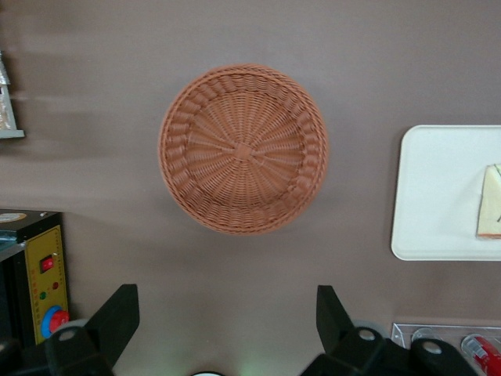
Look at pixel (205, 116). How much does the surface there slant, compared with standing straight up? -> 81 degrees
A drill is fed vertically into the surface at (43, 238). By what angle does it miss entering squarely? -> 90 degrees
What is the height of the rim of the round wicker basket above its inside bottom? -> 4.9 centimeters
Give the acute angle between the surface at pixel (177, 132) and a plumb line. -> 32 degrees
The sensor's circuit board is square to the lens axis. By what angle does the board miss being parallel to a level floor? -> 11 degrees
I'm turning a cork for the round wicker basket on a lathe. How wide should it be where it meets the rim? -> 27.6 centimeters
